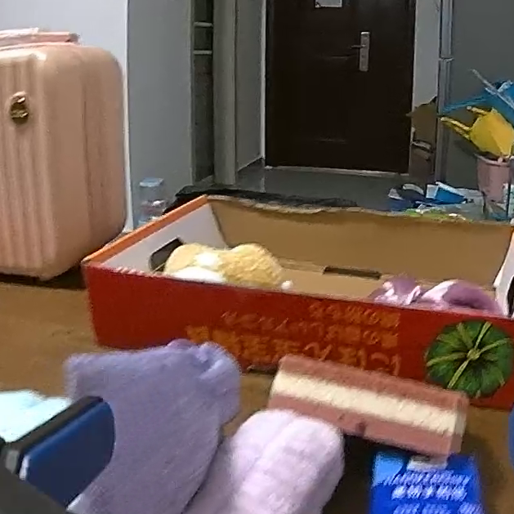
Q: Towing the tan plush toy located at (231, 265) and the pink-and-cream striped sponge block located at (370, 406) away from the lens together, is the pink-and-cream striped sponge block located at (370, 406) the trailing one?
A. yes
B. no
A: A
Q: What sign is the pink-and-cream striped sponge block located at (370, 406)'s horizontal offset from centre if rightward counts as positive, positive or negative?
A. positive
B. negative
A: A
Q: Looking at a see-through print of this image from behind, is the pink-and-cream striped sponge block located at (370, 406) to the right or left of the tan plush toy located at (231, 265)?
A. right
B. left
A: B
